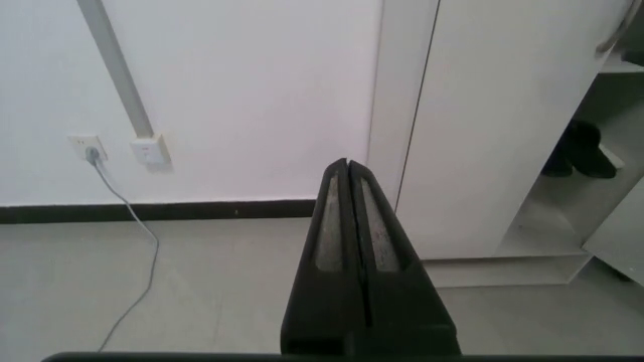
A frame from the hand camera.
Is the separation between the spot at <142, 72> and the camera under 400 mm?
no

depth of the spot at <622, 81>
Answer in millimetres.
approximately 682 mm

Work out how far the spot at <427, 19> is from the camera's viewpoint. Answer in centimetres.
approximately 42.4 cm

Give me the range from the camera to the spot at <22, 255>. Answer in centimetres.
approximately 93.6 cm

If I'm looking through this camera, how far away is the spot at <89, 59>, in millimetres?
approximately 720 mm

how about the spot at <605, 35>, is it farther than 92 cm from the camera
no

